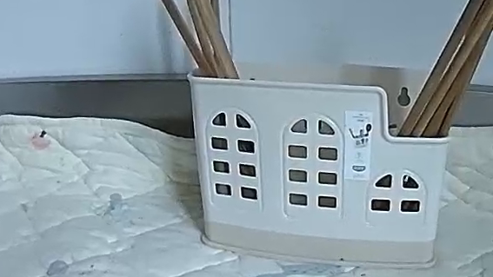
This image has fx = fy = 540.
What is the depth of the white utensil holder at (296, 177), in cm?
41.0
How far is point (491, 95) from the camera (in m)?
0.47
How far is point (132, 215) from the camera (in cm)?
47.9
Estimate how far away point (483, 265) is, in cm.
41.4
